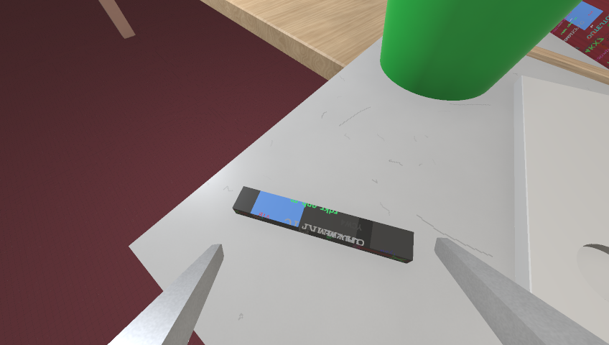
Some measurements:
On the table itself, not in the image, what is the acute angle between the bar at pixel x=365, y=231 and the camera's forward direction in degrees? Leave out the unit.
72

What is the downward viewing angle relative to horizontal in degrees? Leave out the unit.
57

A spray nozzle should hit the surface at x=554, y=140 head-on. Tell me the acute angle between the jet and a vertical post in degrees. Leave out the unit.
0

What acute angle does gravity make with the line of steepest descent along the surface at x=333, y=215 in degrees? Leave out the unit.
90

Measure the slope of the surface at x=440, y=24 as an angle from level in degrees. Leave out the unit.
83

